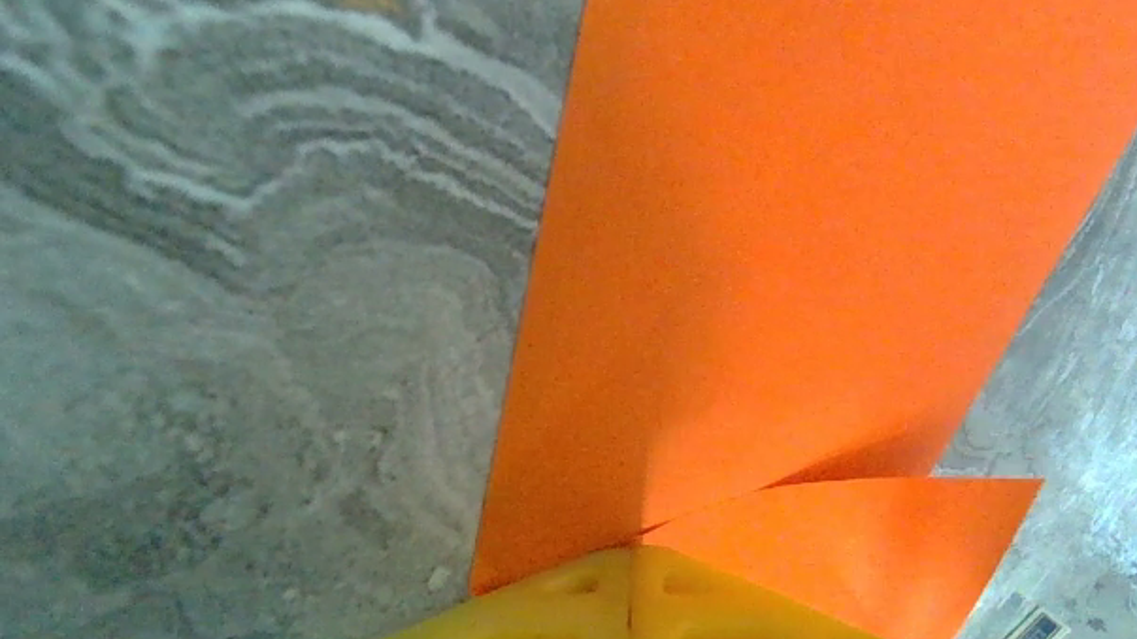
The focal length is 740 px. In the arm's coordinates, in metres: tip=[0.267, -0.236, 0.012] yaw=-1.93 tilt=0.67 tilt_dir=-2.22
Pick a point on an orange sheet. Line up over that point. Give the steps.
Orange sheet: at (864, 78)
Where the gripper would land: (615, 579)
Error right in the picture ≈ 0.029 m
Error up in the picture ≈ 0.059 m
Picture right, in the arm's axes = (cos(yaw), sin(yaw)) = (cos(-1.93), sin(-1.93)) = (-0.352, -0.936)
Picture up, in the arm's axes = (-sin(yaw), cos(yaw)) = (0.936, -0.352)
Move = error right · picture right + error up · picture up = 0.029 · (-0.352, -0.936) + 0.059 · (0.936, -0.352) = (0.045, -0.048) m
Target = tip + move = (0.267, -0.236) + (0.045, -0.048) = (0.312, -0.284) m
Length of the move = √(0.045² + (-0.048)²) = 0.066 m
Already lined up (within 0.02 m)? 0.066 ≥ 0.02, so no
